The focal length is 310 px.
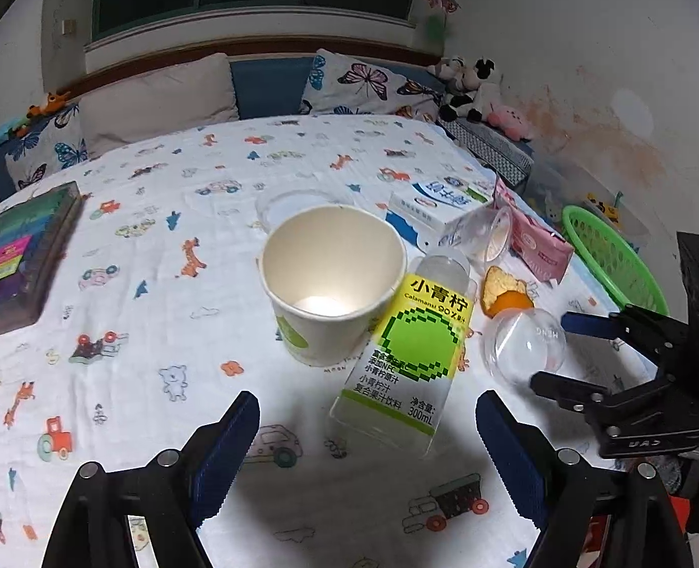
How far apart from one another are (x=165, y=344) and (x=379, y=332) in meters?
0.15

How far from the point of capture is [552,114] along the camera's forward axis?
3.114 ft

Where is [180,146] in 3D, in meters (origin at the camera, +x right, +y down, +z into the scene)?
(-0.270, -0.225, 0.409)

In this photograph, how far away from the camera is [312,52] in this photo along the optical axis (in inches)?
46.40

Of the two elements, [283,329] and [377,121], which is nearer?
[283,329]

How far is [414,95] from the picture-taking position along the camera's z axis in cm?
113.5

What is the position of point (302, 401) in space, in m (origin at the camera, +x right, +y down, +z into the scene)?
(-0.029, 0.071, 0.179)

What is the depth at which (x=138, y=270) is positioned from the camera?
9.27 inches

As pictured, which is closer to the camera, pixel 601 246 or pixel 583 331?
pixel 583 331

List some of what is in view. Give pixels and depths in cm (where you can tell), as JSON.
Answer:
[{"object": "dark box", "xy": [13, 256]}, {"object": "bottle", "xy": [412, 357], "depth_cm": 15.9}, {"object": "paper cup", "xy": [331, 281], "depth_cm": 20.4}]

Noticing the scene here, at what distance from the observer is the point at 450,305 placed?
0.615ft

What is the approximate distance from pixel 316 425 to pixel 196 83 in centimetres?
114.6

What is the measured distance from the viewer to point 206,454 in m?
0.07

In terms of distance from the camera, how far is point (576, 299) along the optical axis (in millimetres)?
282

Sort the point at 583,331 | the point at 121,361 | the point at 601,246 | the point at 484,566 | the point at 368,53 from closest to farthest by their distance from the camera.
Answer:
the point at 484,566 < the point at 121,361 < the point at 583,331 < the point at 601,246 < the point at 368,53

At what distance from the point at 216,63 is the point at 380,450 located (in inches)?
48.09

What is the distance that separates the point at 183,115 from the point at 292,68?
1.509ft

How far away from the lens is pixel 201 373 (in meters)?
0.18
